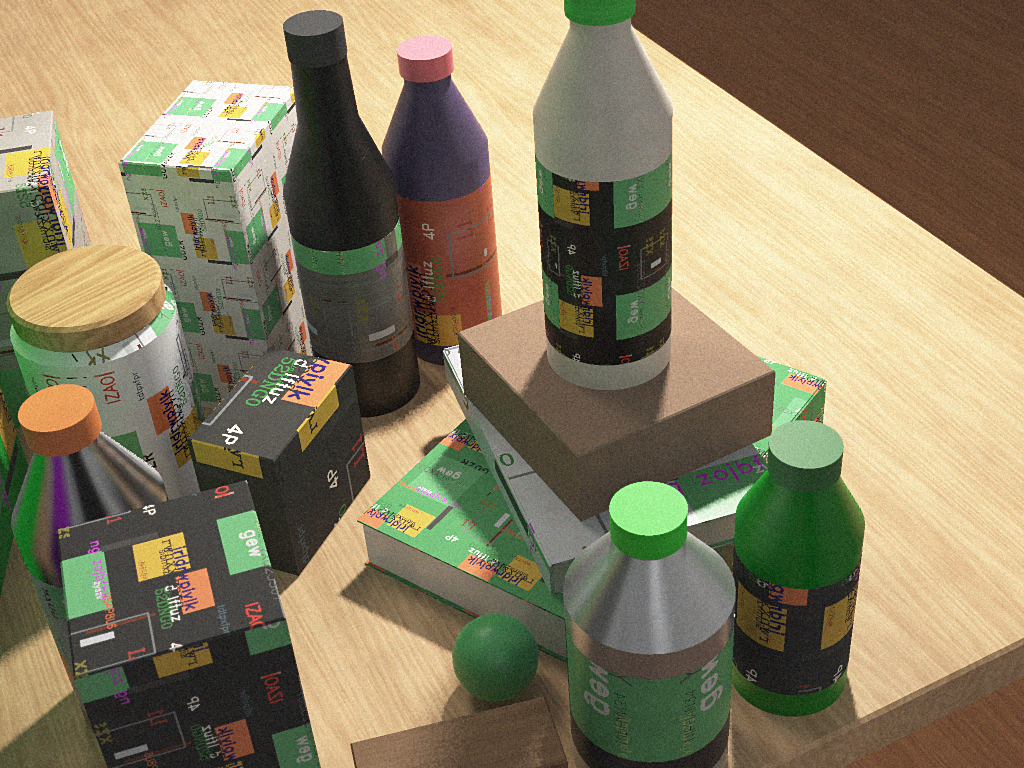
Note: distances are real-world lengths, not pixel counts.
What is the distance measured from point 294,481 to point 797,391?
275 mm

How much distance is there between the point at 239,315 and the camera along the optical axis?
801 mm

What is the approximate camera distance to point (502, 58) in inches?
47.01

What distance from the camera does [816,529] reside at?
590mm

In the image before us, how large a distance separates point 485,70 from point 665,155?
57.5cm

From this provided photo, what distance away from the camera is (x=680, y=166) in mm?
1040

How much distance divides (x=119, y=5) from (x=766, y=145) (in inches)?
25.04

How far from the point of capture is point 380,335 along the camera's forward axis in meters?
0.81

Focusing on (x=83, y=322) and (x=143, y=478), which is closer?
(x=143, y=478)

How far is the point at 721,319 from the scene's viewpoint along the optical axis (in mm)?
892

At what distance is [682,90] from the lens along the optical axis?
1.13 m

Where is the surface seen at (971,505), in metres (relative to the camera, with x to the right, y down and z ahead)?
(0.239, 0.063, 0.751)

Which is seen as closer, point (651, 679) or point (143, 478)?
point (651, 679)

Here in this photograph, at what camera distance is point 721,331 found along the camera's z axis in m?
0.73

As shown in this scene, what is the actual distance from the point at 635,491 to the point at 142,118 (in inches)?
28.59

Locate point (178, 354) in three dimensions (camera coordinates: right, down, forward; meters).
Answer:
(-0.167, -0.015, 0.725)

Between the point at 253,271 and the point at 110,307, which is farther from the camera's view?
the point at 253,271
